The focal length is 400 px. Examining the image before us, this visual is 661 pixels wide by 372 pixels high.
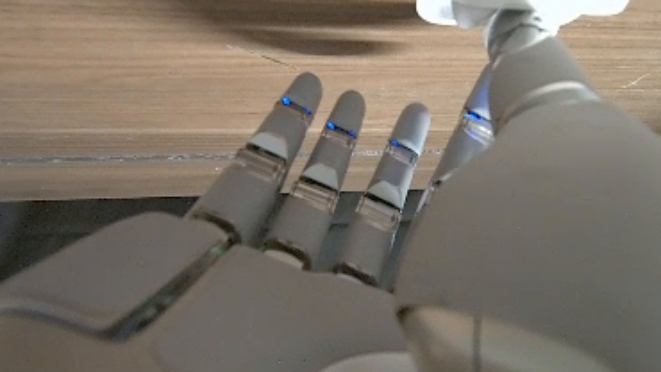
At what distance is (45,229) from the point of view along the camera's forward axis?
2.166 ft

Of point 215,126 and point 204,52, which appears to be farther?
point 215,126

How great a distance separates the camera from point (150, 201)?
0.660m

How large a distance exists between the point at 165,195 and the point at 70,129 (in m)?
0.300

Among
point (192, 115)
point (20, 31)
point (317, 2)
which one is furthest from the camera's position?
point (192, 115)

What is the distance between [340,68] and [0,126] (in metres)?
0.237

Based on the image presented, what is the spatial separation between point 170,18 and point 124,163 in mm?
271

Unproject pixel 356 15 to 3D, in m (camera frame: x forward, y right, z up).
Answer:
(0.162, 0.012, 0.064)

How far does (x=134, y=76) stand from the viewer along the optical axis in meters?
0.219

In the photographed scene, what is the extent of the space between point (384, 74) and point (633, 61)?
139mm

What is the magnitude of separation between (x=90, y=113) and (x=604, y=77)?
32.1cm

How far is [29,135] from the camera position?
312 mm

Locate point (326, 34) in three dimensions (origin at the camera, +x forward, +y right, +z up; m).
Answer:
(0.178, -0.001, 0.062)

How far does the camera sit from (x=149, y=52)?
19.4 cm

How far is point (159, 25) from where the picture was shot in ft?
0.563

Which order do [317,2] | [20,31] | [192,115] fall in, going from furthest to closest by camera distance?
[192,115] → [20,31] → [317,2]

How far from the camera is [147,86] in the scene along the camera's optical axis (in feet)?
0.755

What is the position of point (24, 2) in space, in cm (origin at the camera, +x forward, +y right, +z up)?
(15.7, -10.9, 6.1)

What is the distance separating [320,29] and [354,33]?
1.5 cm

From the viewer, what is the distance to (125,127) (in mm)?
301

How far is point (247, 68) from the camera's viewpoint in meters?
0.211
